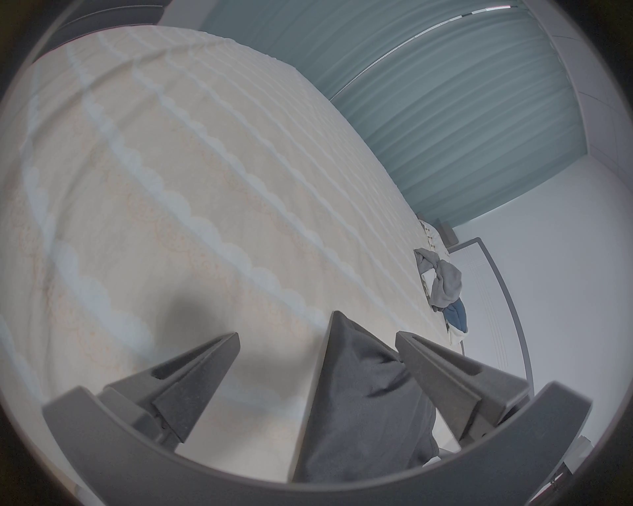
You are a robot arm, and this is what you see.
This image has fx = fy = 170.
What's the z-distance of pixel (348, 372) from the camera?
Its depth is about 128 mm.

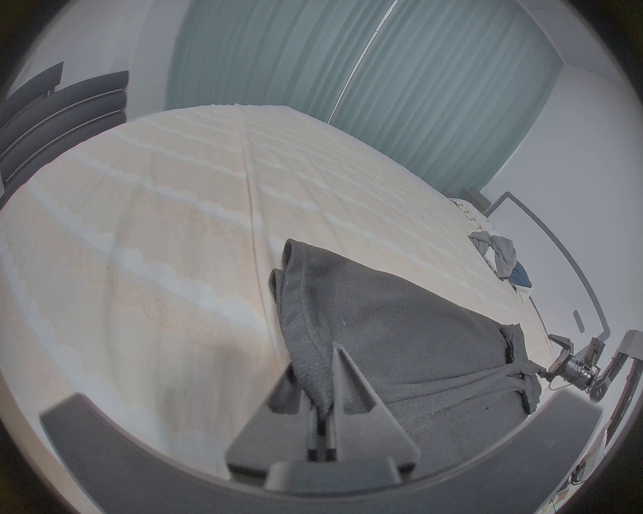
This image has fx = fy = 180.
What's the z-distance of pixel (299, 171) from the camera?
Its depth is about 256 mm.

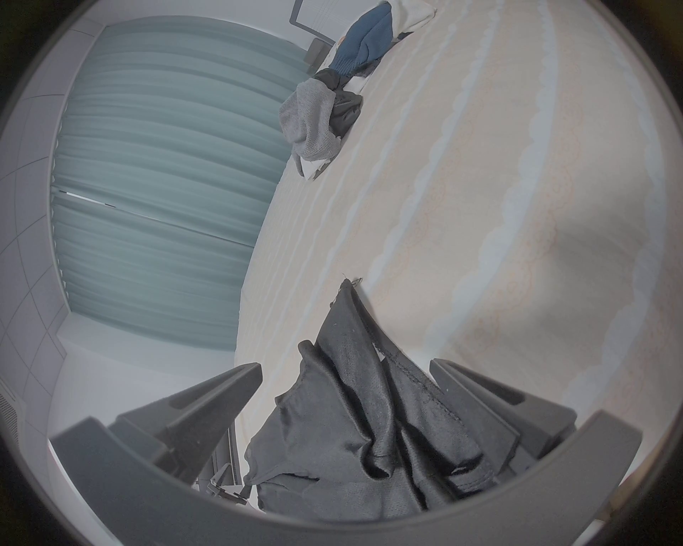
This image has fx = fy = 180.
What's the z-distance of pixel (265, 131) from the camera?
Its depth is about 1111 mm.

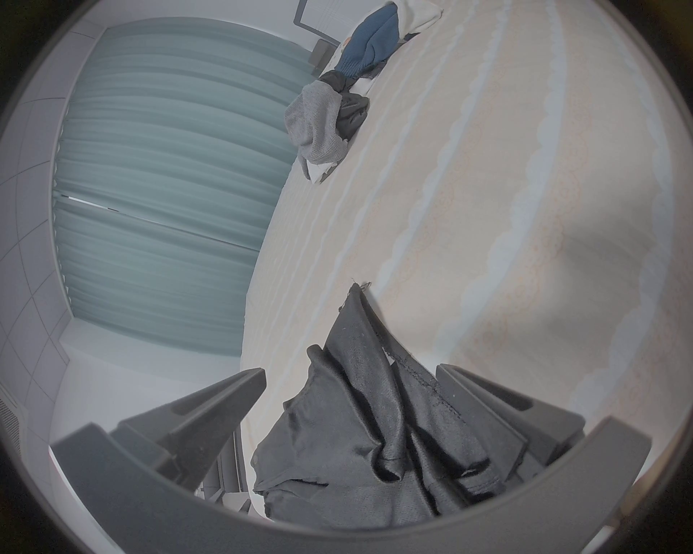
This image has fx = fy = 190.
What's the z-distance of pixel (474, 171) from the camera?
Its depth is about 103 mm.

